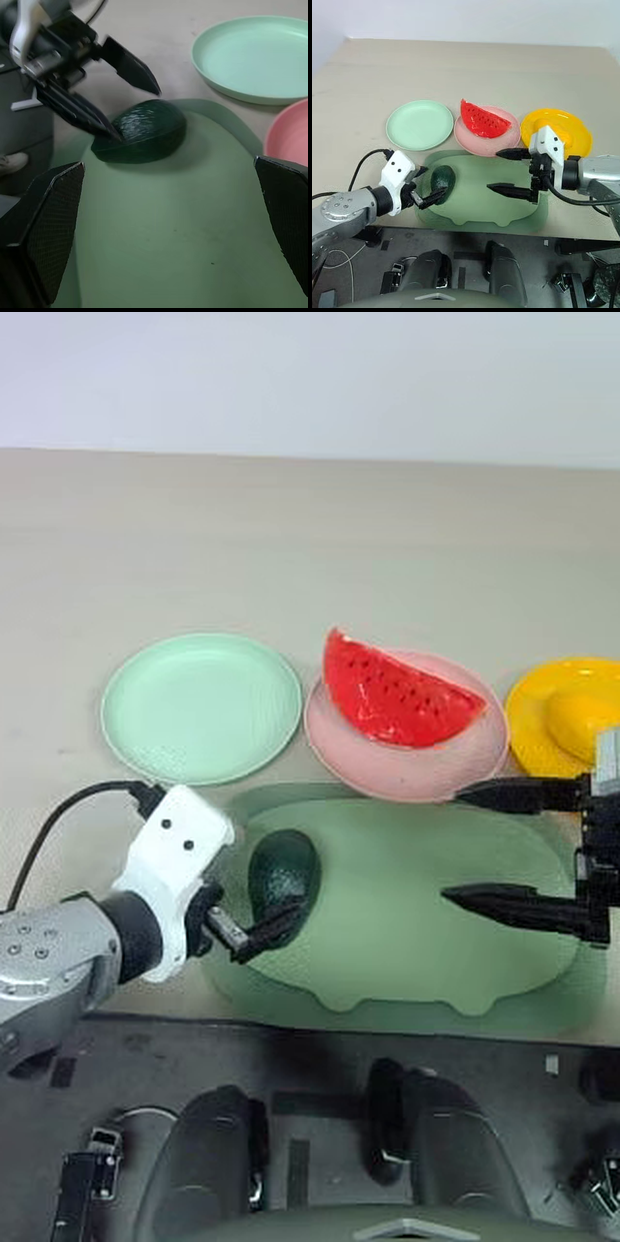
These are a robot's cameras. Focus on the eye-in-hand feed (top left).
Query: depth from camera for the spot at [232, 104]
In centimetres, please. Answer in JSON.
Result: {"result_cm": 28.3}
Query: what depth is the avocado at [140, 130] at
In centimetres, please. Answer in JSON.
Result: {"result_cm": 21.4}
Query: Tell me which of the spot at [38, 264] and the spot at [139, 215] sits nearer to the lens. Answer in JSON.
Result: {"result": "spot at [38, 264]"}
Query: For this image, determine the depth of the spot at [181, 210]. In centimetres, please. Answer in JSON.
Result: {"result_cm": 20.7}
